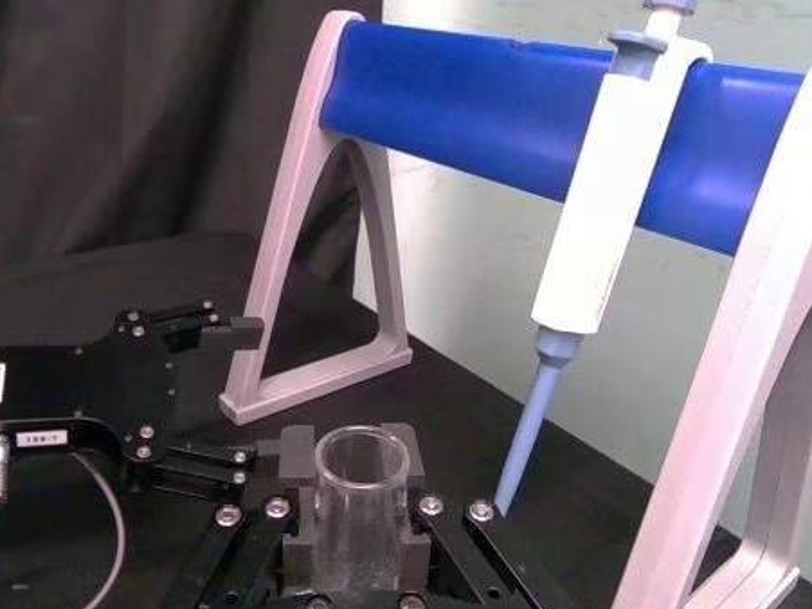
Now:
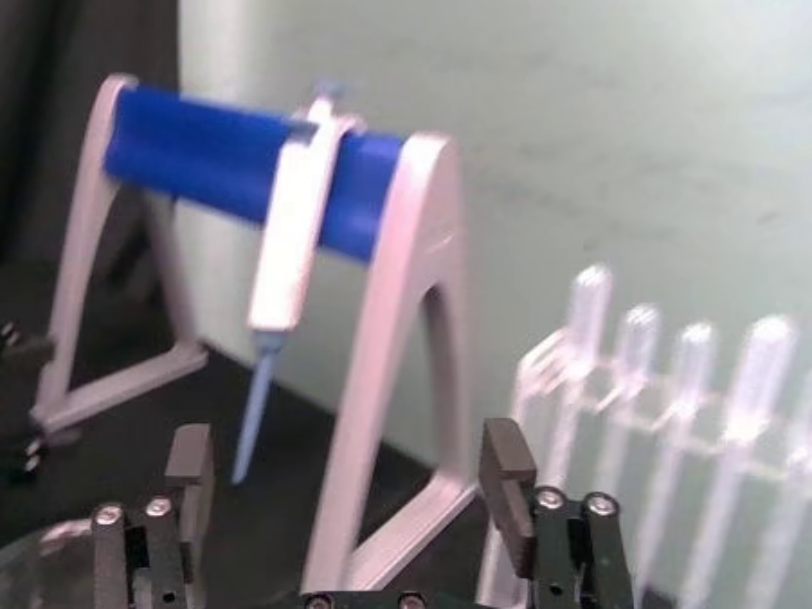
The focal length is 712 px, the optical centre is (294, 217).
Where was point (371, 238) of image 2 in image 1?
[740, 214]
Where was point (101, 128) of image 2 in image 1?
[321, 71]
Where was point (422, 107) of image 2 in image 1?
hidden
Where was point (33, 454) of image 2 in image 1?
[241, 464]
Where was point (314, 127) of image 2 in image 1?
[658, 48]
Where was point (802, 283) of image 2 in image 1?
out of view
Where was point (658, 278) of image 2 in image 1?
out of view
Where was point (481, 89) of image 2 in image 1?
[773, 45]
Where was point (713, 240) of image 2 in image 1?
out of view
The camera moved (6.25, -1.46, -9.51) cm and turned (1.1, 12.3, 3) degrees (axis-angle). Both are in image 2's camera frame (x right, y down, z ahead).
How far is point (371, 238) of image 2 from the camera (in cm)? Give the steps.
Match in image 1: (740, 214)
Lens distortion: small
Corrected for the turn = (740, 214) rotated by (-1.1, -12.3, -3) degrees = (549, 210)
Shift in x = 549 - 371 = 178 px
Pixels from centre = 549 - 294 = 255 px
Depth = (focal length × move right - pixels from centre × move ahead) / shift = (712 × 6.25 - 255 × (-9.51)) / 178 = (4450 - (-2425.05)) / 178 = 6875.05 / 178 = 38.6 cm
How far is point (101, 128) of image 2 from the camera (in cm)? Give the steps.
Match in image 1: (321, 71)
Lens distortion: small
Corrected for the turn = (321, 71) rotated by (-1.1, -12.3, -3) degrees = (160, 86)
Shift in x = 160 - 101 = 59 px
Pixels from centre = 160 - 294 = -134 px
Depth = (focal length × move right - pixels from centre × move ahead) / shift = (712 × 6.25 - (-134) × (-9.51)) / 59 = (4450 - 1274.34) / 59 = 3175.66 / 59 = 53.8 cm
